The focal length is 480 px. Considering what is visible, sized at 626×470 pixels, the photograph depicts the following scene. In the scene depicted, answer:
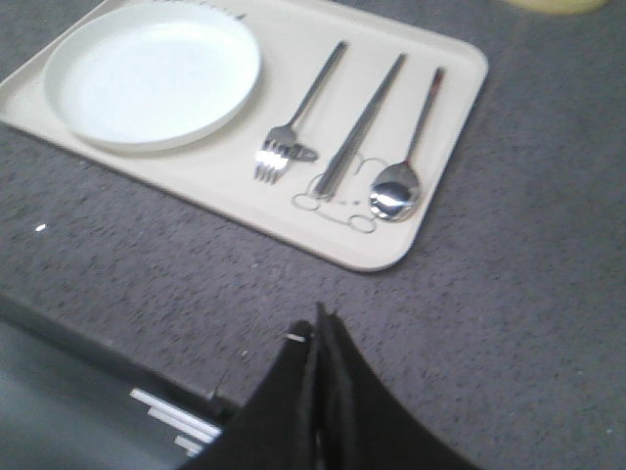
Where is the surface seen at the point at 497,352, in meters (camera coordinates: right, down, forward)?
(0.118, 0.081, 0.306)

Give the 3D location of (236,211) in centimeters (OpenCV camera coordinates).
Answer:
(-5.5, -1.0, 36.1)

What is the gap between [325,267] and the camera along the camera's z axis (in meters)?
0.34

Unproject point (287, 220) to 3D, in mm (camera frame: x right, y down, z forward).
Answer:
(-17, -2, 358)

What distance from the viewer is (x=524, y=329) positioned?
31.5cm

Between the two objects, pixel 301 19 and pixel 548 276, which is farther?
pixel 301 19

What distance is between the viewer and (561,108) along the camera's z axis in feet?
1.42

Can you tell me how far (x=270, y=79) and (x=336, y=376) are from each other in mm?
393

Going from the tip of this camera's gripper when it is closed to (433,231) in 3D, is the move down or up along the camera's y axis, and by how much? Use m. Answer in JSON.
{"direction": "up", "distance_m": 0.026}

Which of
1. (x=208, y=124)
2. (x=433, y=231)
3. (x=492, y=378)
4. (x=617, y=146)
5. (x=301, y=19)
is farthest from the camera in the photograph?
(x=301, y=19)

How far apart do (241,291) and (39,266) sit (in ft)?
0.46

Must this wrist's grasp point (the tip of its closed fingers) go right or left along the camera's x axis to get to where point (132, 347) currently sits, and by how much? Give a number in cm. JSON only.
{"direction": "left", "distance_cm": 11.4}

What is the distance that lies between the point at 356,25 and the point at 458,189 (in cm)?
21.6

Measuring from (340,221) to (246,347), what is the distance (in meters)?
0.11

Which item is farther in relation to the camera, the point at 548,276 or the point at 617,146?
the point at 617,146

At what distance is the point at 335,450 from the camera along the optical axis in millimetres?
72

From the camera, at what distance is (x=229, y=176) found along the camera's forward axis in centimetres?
37.9

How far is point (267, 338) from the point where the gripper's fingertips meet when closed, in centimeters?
19.9

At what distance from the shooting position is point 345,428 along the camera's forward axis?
0.232ft

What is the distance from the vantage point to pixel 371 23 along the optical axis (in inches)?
19.07

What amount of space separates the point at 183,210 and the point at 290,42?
0.21 meters

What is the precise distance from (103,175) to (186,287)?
124 millimetres

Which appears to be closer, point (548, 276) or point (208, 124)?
point (548, 276)

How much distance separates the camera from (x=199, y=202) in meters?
0.36

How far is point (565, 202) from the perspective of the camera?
1.226 feet

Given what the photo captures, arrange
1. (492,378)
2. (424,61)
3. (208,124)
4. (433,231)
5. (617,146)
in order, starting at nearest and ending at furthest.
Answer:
(492,378), (433,231), (208,124), (617,146), (424,61)

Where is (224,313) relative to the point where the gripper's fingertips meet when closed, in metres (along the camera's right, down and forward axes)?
(-0.059, 0.027, 0.201)
